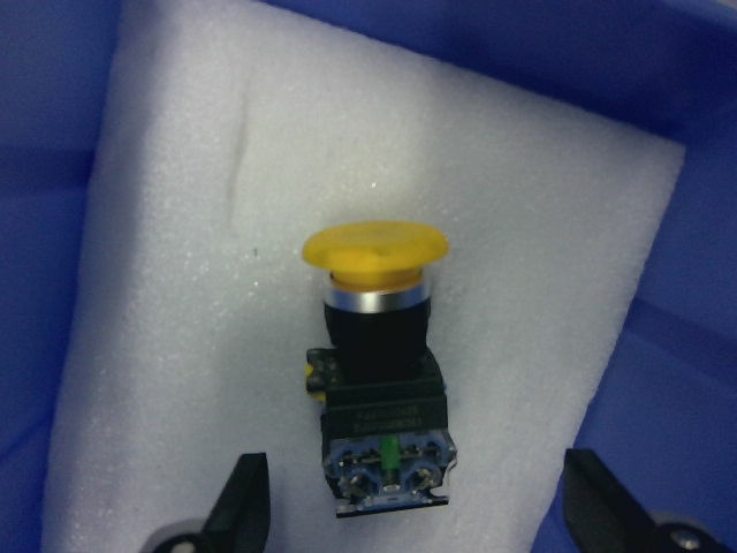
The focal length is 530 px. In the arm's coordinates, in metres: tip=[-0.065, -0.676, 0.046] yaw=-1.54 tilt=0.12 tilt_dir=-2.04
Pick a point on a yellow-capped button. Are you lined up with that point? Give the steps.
Yellow-capped button: pixel (372, 254)
Where the gripper would land: (413, 470)
Error right in the picture ≈ -0.013 m
Error up in the picture ≈ 0.068 m
Picture right, in the arm's axes = (cos(yaw), sin(yaw)) = (cos(-1.54), sin(-1.54)) = (0.031, -1.000)
Picture up, in the arm's axes = (-sin(yaw), cos(yaw)) = (1.000, 0.031)
Move = error right × picture right + error up × picture up = -0.013 × (0.031, -1.000) + 0.068 × (1.000, 0.031) = (0.068, 0.015) m
Goal = tip + move = (-0.065, -0.676) + (0.068, 0.015) = (0.003, -0.661) m
Length of the move = √(0.068² + 0.015²) = 0.070 m
Lined up (within 0.02 m)? 0.070 ≥ 0.02, so no
